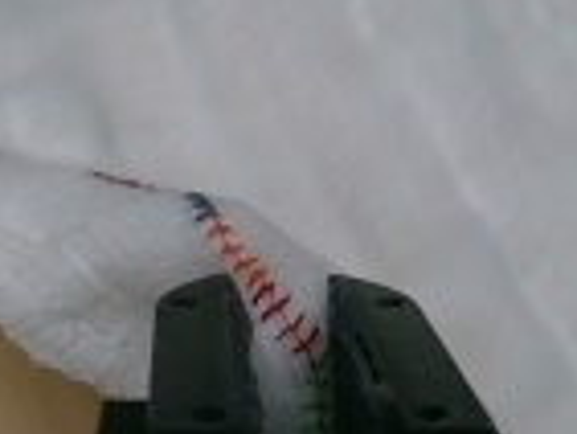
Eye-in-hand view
Say the depth of the spot at pixel (386, 63). In metres, please.
0.212 meters
Say the depth of the cloth at (489, 63). In metres, please.
0.218 meters
Say the depth of the spot at pixel (529, 395). In metres, please.
0.172 meters
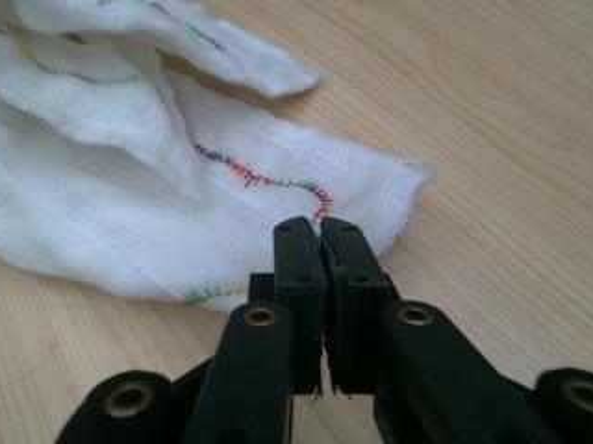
Say the depth of the spot at pixel (369, 37). In metres, please.
0.195 meters
Say the depth of the cloth at (28, 185). In metres, please.
0.111 meters
Say the depth of the spot at pixel (0, 308). In metres, please.
0.126 meters
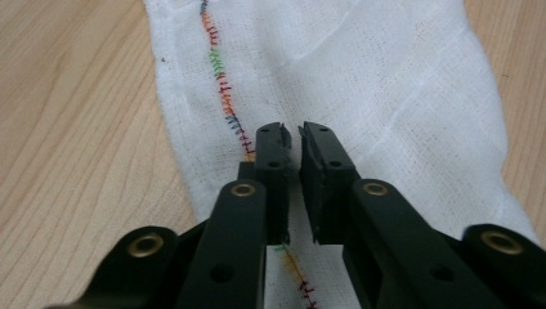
Say the depth of the cloth at (374, 77). In metres, please.
0.111 meters
Say the depth of the spot at pixel (17, 295). In metres, please.
0.100 meters
Say the depth of the spot at pixel (334, 165). In metres, please.
0.079 meters
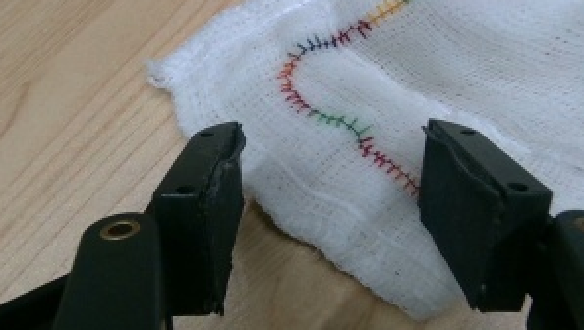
Say the depth of the white cloth at (518, 57). In metres, please.
0.118 meters
Say the depth of the spot at pixel (124, 14). In metres, please.
0.136 meters
Say the depth of the spot at pixel (95, 116). In metres, please.
0.124 meters
